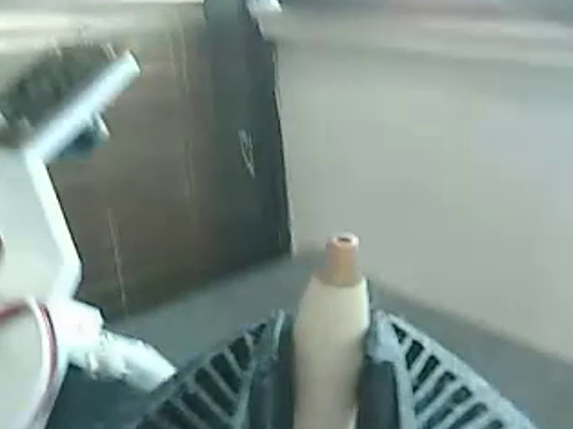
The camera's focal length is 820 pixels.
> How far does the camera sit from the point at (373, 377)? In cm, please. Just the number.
11.5
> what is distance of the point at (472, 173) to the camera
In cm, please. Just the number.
68.8
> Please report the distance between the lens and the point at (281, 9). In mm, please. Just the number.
769
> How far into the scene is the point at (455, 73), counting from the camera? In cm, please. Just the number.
66.4
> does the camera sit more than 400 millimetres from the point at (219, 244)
Yes
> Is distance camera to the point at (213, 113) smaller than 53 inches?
Yes
